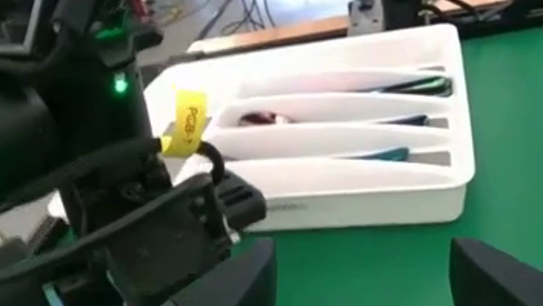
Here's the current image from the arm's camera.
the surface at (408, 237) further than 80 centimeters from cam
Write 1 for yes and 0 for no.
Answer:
0
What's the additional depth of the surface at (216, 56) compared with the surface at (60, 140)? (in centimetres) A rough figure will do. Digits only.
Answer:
59
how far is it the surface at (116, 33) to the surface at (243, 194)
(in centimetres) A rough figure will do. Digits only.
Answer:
14
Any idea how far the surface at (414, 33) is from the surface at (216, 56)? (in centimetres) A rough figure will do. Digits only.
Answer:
36
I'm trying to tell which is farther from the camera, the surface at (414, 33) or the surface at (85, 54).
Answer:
surface at (414, 33)
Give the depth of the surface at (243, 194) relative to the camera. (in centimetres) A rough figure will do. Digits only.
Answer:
35
